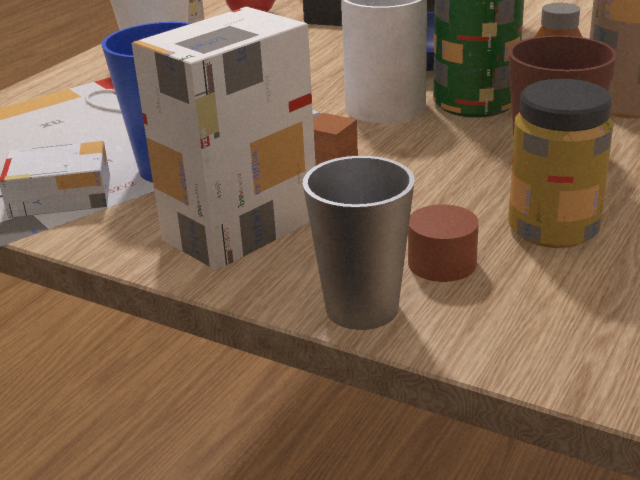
**Question:** How much is the distance from the mug at pixel column 384, row 59 to the box at pixel column 228, row 131? A rough figure will do.
**Answer:** about 261 mm

**Question:** Hey, which is nearer the camera, the mug at pixel column 384, row 59 or the cup at pixel column 360, row 236?
**Answer:** the cup

**Question:** What distance is the block at pixel column 334, row 137 from the camera at? A rough figure will do.
**Answer:** about 764 mm

